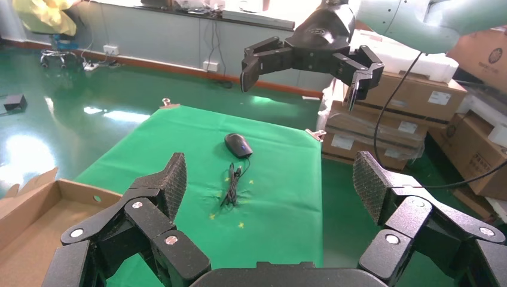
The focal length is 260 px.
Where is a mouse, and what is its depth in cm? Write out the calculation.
Pixel: (239, 145)
Endpoints: (230, 152), (245, 139)
Size in pixels = sqrt((245 - 230)^2 + (152 - 139)^2) = 20 px
True size ≈ 5.9 cm
Depth = focal length * true size / size in pixels = 260 * 5.9 / 20 = 76.7 cm
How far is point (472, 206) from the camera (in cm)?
171.0
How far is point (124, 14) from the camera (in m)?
2.899
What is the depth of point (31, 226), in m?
0.503
